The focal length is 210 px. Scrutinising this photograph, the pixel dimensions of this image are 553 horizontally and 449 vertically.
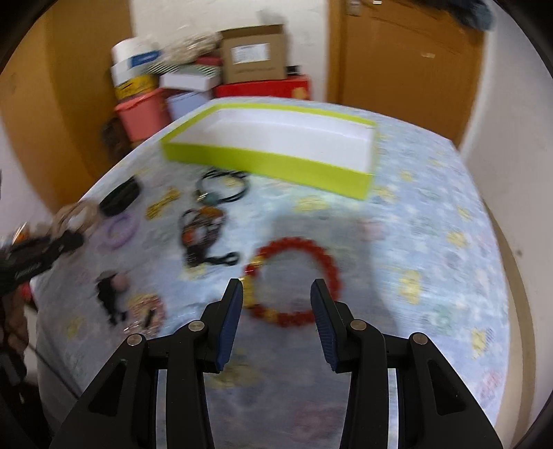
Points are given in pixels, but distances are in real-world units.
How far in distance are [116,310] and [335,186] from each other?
23.1 centimetres

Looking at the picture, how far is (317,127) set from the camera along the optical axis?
301 millimetres

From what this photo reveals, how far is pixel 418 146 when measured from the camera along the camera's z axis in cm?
28.2

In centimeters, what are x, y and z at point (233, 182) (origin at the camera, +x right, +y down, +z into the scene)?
(-4.6, -5.4, 22.6)

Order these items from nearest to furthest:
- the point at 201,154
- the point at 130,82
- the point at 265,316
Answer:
1. the point at 265,316
2. the point at 201,154
3. the point at 130,82

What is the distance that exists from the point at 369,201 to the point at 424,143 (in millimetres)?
238

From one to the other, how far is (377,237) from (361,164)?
0.366ft

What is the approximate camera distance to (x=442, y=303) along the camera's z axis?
0.411 feet

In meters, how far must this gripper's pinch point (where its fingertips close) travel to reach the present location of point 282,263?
0.04

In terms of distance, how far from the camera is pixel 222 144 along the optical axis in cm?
28.6

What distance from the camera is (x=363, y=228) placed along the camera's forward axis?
0.584 ft

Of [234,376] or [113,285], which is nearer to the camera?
[234,376]

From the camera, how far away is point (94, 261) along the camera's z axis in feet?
0.54

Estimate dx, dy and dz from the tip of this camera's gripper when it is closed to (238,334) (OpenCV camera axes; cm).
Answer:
(-2.5, 3.2, -0.2)

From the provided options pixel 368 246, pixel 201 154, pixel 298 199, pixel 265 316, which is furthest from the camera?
pixel 201 154

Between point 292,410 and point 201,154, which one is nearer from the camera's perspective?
point 292,410

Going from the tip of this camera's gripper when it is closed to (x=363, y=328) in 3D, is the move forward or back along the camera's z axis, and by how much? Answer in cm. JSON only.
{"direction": "back", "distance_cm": 5.7}

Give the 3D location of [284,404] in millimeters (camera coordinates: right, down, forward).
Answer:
(6, 104, 97)

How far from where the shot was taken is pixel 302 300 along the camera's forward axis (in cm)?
14.1

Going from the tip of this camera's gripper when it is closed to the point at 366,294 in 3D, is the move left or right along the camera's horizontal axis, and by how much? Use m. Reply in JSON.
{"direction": "right", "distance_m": 0.065}

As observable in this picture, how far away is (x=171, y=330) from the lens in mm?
126

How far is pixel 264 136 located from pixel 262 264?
0.700 ft

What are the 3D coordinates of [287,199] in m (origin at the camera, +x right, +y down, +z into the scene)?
(0.011, -0.031, 0.205)

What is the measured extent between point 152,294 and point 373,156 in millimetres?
291

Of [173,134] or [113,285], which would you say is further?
[173,134]

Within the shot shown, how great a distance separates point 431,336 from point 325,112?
1.025 feet

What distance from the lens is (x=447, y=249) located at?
0.514 feet
